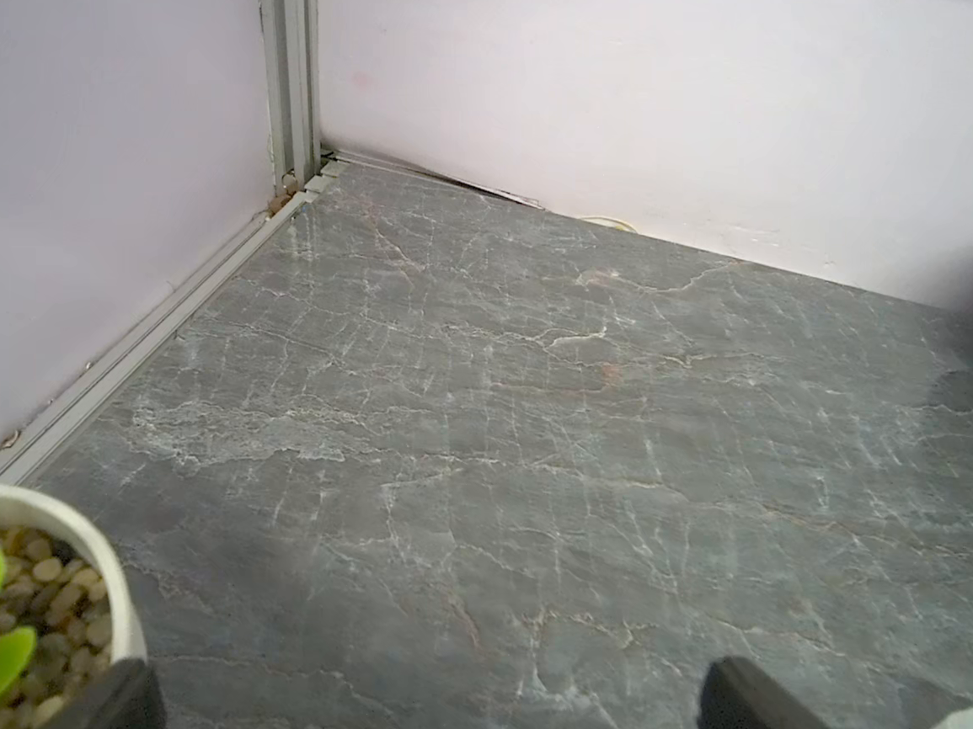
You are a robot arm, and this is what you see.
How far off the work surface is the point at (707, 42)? Approx. 113 millimeters
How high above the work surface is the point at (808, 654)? Approx. 0 millimeters
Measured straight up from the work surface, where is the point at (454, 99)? Approx. 52 millimeters
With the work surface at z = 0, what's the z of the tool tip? Approx. 98 millimeters
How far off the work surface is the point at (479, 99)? Approx. 56 millimeters
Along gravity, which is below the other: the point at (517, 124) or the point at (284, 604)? The point at (284, 604)
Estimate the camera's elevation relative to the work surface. Approx. 199 millimeters
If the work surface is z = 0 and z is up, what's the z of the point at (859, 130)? Approx. 81 millimeters
